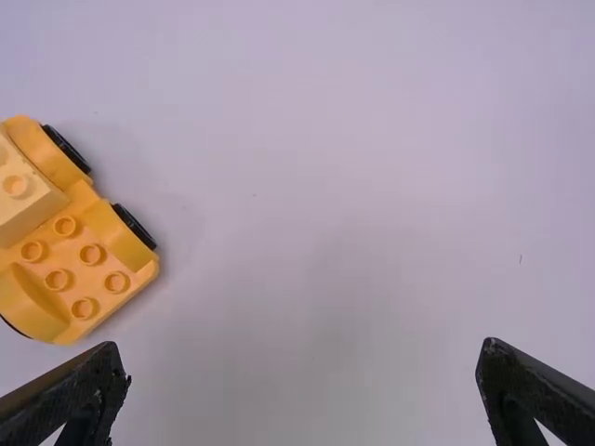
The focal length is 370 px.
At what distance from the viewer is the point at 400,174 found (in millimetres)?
209

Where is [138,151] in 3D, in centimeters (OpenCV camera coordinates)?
(-8.2, -3.9, 18.6)

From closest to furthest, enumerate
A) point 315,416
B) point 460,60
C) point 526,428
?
1. point 526,428
2. point 315,416
3. point 460,60

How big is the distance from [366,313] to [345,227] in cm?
4.7

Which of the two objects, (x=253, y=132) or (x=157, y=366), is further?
(x=253, y=132)

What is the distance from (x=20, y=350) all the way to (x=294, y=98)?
0.596 feet

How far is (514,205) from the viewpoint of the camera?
0.219m

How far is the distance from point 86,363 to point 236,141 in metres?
0.139

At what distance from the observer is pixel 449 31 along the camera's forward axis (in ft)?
0.765

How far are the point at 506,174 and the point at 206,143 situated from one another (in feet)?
0.585

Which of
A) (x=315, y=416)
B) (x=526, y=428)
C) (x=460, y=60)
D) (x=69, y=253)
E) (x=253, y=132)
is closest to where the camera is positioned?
(x=526, y=428)

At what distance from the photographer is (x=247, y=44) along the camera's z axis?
8.14 inches

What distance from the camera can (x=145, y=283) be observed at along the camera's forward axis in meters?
0.161

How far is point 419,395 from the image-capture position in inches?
7.43

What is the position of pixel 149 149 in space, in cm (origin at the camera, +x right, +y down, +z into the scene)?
(-7.7, -4.0, 18.7)

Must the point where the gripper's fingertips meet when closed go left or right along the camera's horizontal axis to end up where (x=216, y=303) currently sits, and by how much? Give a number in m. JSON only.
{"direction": "left", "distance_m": 0.041}

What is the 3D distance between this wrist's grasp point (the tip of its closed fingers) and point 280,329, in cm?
8.9

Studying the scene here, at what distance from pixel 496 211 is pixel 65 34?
25.9 centimetres

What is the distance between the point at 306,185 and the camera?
0.650 ft

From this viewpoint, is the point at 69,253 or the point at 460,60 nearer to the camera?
the point at 69,253

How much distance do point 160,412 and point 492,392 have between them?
14.3 cm

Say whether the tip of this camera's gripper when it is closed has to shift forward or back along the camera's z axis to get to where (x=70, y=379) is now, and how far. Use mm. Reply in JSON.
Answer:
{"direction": "back", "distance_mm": 21}

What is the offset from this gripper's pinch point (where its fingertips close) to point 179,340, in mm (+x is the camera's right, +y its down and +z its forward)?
(-57, 19, 78)

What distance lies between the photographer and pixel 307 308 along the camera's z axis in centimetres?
18.7

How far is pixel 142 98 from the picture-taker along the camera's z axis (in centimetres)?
19.1

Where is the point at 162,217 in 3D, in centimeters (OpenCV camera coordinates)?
(-6.8, -0.5, 18.2)

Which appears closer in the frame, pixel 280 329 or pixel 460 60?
pixel 280 329
